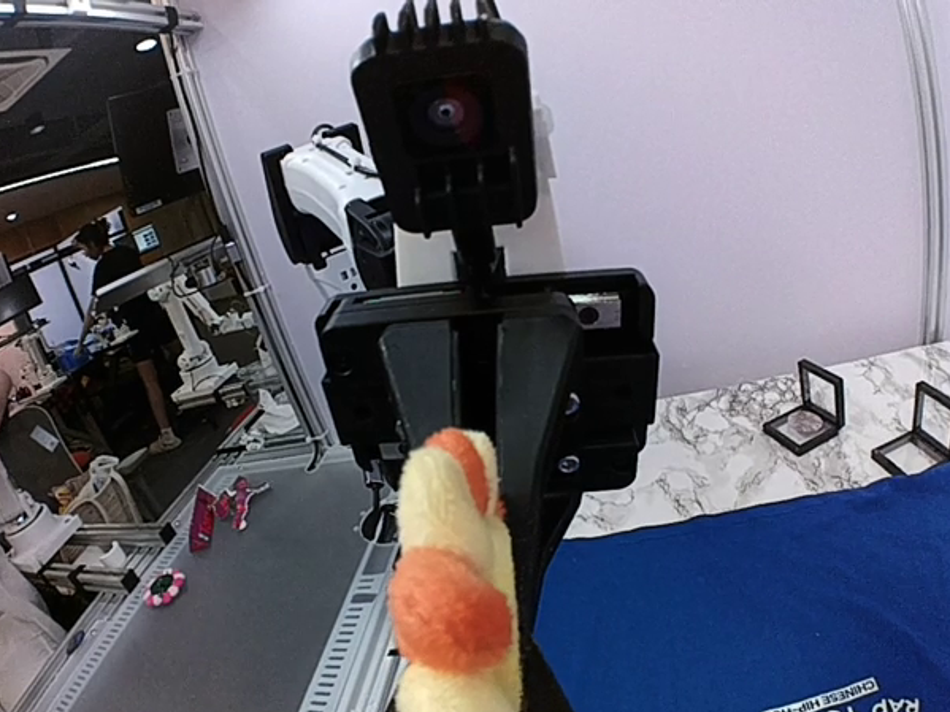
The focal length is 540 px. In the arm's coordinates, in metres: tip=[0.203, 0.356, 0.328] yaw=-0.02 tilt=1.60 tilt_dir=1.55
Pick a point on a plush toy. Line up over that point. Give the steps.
Plush toy: pixel (452, 587)
Where the gripper would land: below the picture
Gap right in the picture ≈ 0.009 m
Gap up in the picture ≈ -0.024 m (measured parallel to the ground, though from here the point appears above the landing spot)
Picture right, in the arm's axes = (cos(yaw), sin(yaw)) = (cos(-0.02), sin(-0.02)) = (1.000, -0.020)
Picture up, in the arm's axes = (-sin(yaw), cos(yaw)) = (0.020, 1.000)
Move = gap right · picture right + gap up · picture up = 0.009 · (1.000, -0.020) + (-0.024) · (0.020, 1.000) = (0.009, -0.024) m
Target = tip + move = (0.203, 0.356) + (0.009, -0.024) = (0.212, 0.332) m
Distance to move = √(0.009² + (-0.024)²) = 0.026 m
Already lined up (within 0.02 m)? 0.026 ≥ 0.02, so no
